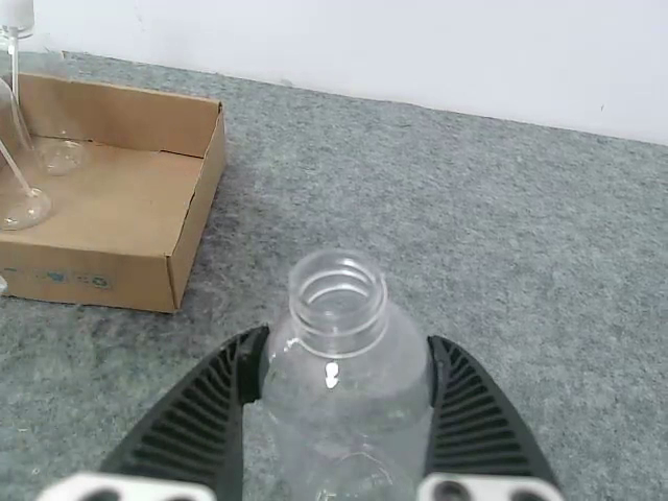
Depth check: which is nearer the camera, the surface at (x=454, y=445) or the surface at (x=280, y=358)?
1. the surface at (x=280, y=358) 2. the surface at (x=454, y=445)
2.
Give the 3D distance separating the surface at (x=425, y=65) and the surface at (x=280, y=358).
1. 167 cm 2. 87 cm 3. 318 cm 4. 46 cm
4.
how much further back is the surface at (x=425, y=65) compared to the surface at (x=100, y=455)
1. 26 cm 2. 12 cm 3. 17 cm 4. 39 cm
1.
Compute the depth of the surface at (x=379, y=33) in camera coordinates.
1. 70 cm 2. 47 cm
2.
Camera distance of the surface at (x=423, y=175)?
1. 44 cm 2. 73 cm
1.
